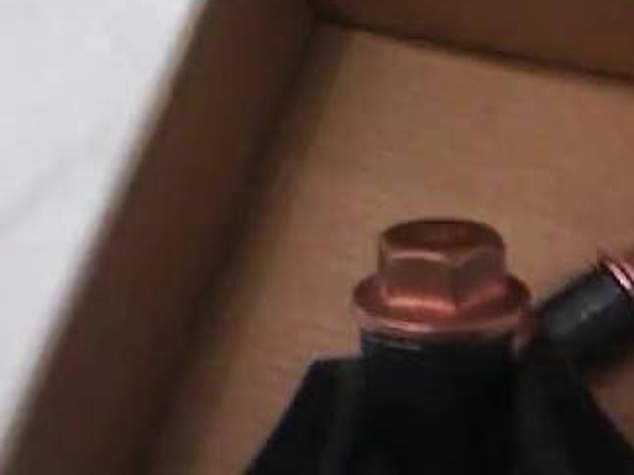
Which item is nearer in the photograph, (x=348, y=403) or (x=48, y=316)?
(x=348, y=403)

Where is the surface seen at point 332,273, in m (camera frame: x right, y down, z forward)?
(0.004, 0.008, 0.227)

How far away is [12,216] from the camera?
25.6 cm

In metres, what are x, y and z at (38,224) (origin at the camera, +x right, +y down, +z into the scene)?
(-0.070, -0.004, 0.253)

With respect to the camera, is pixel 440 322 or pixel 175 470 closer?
pixel 440 322

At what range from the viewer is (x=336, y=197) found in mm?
232

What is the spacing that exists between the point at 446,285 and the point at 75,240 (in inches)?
6.60

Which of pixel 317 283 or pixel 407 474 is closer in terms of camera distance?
pixel 407 474

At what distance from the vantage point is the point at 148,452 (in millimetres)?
231

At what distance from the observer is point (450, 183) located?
8.86 inches

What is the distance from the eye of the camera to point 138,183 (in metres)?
0.20

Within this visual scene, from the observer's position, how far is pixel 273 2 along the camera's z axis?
225mm

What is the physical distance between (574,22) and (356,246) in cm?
7.3

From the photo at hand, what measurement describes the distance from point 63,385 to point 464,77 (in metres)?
0.11

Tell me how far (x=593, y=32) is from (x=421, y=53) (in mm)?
49

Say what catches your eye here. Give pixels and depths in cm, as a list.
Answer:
- copper bolt (442, 273): 10.0 cm
- cardboard box (581, 16): 19.5 cm

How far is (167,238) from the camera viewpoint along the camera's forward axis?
0.704 feet

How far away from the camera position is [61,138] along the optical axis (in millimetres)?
259
